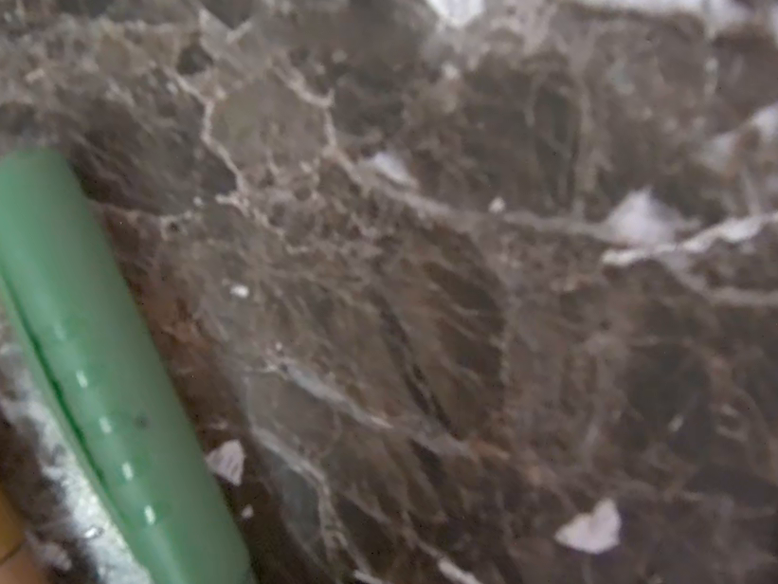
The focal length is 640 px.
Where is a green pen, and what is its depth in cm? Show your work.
Pixel: (74, 316)
Edge pixels: (135, 554), (229, 511)
Size in the image = sqrt((229 - 135)**2 + (554 - 511)**2) = 103 px
Physical size ~ 1.3 cm
Depth = focal length * physical size / size in the image = 640 * 1.3 / 103 = 8.1 cm
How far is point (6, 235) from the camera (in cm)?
7.8
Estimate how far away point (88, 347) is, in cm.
8.0
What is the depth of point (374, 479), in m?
0.091
